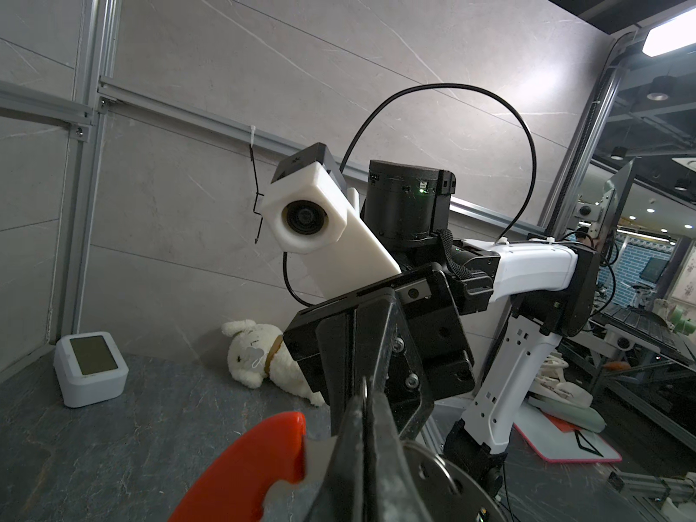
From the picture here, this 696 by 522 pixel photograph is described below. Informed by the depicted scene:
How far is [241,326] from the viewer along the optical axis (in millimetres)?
697

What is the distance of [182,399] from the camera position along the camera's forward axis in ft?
1.90

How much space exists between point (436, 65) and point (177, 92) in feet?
1.74

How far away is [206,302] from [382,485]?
717mm

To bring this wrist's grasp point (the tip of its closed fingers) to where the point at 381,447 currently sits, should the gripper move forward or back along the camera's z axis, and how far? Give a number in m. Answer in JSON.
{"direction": "back", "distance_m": 0.023}

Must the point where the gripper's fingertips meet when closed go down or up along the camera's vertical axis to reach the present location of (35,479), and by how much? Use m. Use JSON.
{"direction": "down", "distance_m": 0.212}

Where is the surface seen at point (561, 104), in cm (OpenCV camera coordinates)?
(51.6, -35.4, 65.6)

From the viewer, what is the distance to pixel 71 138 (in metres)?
0.56

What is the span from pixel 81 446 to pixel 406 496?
0.60 m

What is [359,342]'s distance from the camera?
0.443 ft

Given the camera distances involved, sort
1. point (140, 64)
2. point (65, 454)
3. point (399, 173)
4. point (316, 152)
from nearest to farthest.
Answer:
1. point (316, 152)
2. point (399, 173)
3. point (65, 454)
4. point (140, 64)

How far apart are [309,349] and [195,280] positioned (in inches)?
24.14

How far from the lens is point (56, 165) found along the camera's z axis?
55.0cm

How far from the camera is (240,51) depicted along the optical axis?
570 millimetres

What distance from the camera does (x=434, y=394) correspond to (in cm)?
15.7

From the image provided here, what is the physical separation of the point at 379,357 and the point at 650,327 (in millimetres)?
761

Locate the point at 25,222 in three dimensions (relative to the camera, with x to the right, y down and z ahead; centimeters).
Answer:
(-53.4, -6.0, 52.4)

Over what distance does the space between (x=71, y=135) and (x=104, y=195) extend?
0.11 m

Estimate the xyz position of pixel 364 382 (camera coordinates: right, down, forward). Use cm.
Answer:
(0.7, 4.4, 11.4)

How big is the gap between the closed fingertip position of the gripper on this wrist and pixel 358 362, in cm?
3.3

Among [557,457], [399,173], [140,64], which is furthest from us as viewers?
[557,457]

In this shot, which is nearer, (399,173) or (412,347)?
(412,347)

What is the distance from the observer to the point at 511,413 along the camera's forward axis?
43.0cm

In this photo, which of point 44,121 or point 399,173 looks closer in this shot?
point 399,173

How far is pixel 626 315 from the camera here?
0.60m

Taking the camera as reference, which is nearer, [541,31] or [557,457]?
[541,31]

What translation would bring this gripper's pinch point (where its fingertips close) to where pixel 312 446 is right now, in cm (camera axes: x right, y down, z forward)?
(-1.9, 1.3, 0.7)
